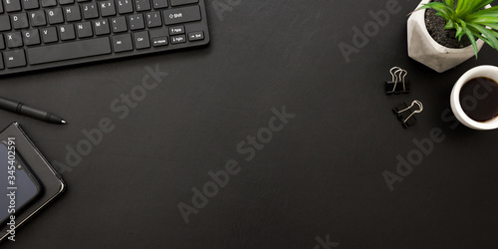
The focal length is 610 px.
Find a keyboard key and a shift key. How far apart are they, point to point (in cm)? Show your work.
Keyboard key: pixel (69, 51), depth ≈ 62.5 cm
Shift key: pixel (181, 15), depth ≈ 62.6 cm
Difference in the image plane ≈ 12.1 cm
Depth difference = 62.6 − 62.5 = 0.1 cm
Straight-line distance = √(difference in the image plane² + depth difference²) = √(12.1² + 0.1²) = 12.1 cm
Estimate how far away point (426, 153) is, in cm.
62.2
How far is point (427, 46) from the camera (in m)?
0.591
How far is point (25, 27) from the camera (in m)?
0.622
